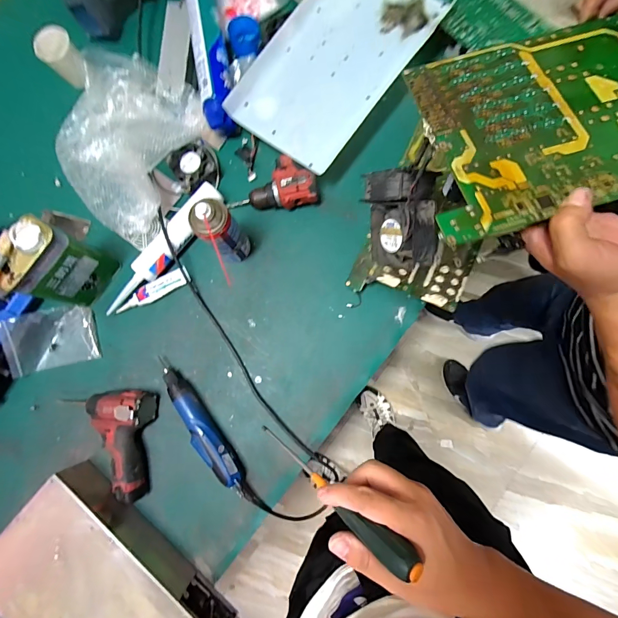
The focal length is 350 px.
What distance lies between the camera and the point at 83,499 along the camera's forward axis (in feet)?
1.919

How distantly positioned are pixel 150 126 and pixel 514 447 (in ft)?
4.860

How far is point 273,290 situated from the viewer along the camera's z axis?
2.224ft

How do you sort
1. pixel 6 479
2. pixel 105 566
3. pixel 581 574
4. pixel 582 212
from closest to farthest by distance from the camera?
1. pixel 582 212
2. pixel 105 566
3. pixel 6 479
4. pixel 581 574

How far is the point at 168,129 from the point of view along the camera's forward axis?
0.684m

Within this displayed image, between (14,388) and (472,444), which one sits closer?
(14,388)

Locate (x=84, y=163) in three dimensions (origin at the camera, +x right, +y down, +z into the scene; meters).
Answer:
(-0.441, -0.286, 0.681)

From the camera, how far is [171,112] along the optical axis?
28.05 inches

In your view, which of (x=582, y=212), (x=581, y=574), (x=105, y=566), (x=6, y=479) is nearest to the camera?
(x=582, y=212)

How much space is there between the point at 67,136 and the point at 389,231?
27.73 inches

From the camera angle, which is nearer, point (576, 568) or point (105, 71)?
point (105, 71)

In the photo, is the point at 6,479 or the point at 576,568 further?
the point at 576,568

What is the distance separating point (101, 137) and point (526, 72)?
69.7 cm

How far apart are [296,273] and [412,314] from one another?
237 mm

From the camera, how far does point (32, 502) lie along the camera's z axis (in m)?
0.566

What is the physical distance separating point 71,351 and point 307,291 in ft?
1.565

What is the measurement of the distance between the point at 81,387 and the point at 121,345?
0.351 feet

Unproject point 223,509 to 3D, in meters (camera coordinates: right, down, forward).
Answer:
(-0.150, 0.352, 0.609)

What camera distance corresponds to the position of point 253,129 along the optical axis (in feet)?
2.225

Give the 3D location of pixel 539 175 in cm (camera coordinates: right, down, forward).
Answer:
(20.0, -11.6, 30.1)

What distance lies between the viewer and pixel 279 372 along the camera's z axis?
0.655 meters

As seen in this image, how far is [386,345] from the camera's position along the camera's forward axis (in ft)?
2.164

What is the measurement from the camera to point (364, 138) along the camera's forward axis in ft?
2.207
